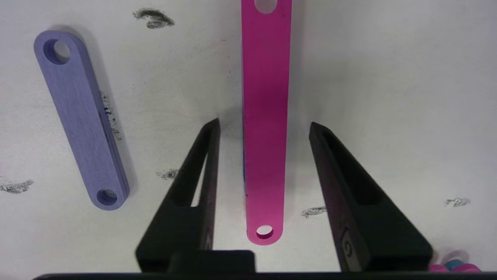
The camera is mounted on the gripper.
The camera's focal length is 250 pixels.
How long is the purple bar at column 79, row 116 (mm)? Format: JSON
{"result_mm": 86}

What's the distance from my viewpoint to the pink bar at column 266, row 116 (mm)? Format: JSON
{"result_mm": 112}

